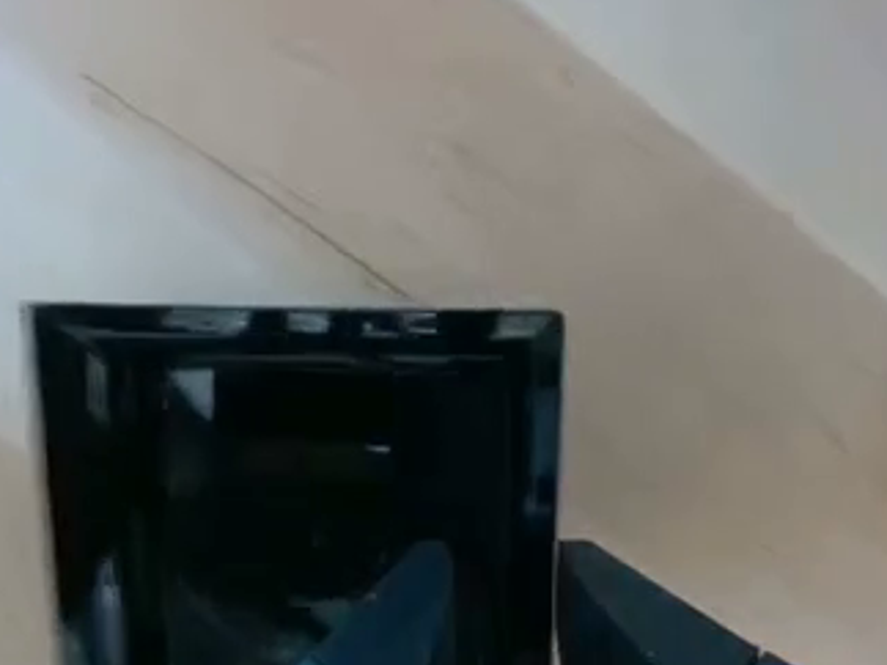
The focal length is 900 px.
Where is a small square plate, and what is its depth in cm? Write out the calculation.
Pixel: (281, 441)
Endpoints: (55, 561), (552, 567)
Apparent span = sqrt((552 - 55)**2 + (567 - 561)**2) = 497 px
Real span ~ 6.3 cm
Depth = focal length * real span / apparent span = 900 * 6.3 / 497 = 11.4 cm
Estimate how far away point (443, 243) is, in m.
0.114
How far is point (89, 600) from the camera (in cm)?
11.5
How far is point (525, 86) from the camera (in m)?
0.109
